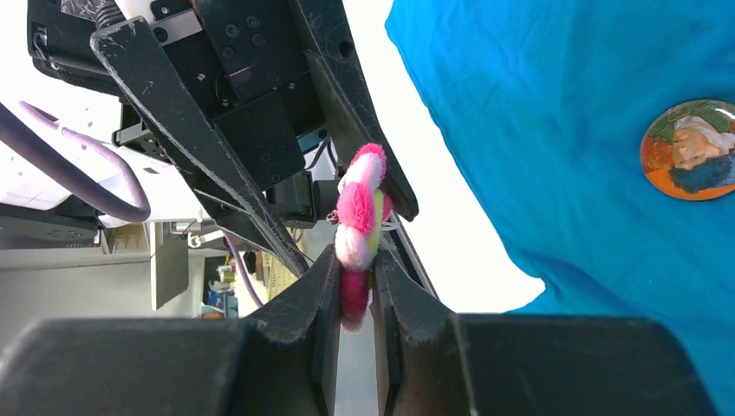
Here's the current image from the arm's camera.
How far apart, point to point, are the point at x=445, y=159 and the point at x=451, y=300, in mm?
Approx. 135 millimetres

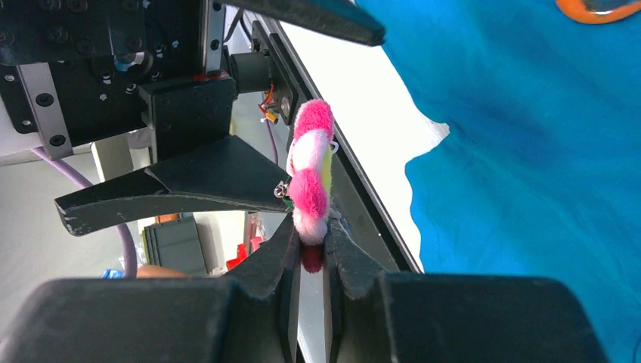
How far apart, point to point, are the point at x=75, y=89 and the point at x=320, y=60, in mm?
Approx. 295 millimetres

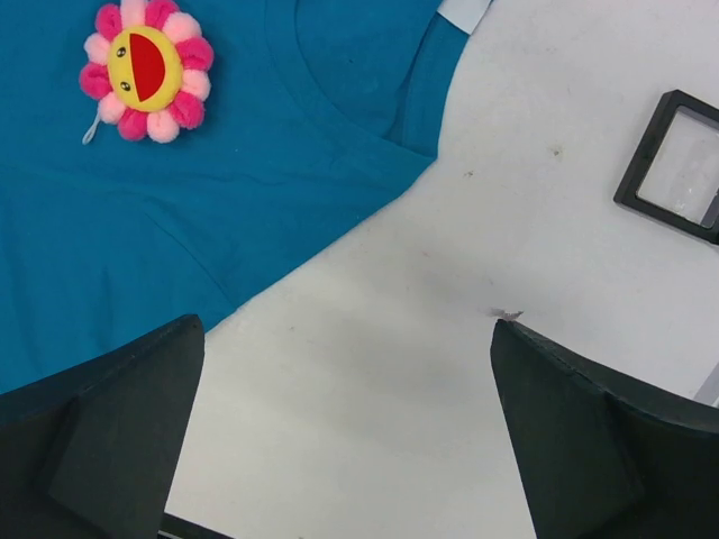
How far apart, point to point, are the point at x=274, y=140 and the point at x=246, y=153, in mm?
Approx. 17 millimetres

